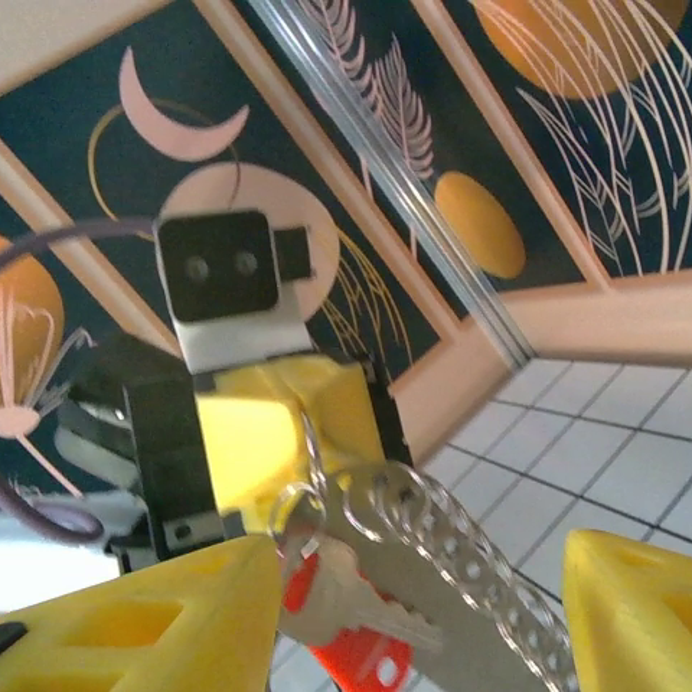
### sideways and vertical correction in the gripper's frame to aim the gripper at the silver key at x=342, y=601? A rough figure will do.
left 2 centimeters, down 6 centimeters

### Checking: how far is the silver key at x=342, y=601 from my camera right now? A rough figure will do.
approx. 15 centimeters

